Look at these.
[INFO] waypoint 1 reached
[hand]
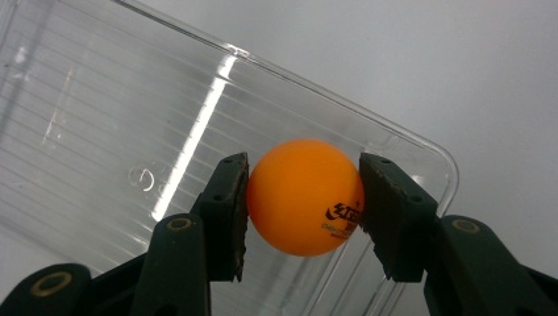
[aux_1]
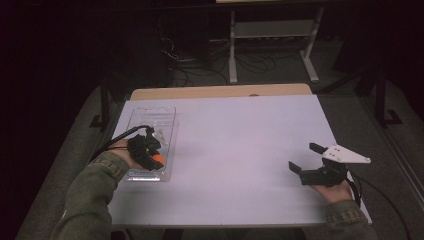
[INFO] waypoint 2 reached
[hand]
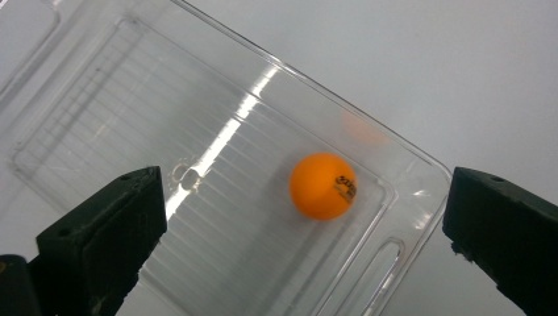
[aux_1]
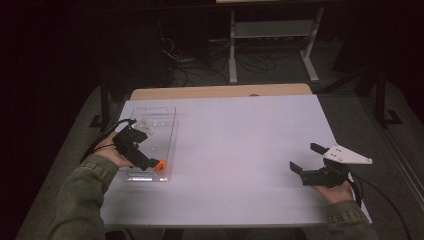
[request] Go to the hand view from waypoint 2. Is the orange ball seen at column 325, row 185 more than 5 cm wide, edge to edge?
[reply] No.
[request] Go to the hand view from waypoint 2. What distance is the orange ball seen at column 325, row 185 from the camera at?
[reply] About 16.3 cm.
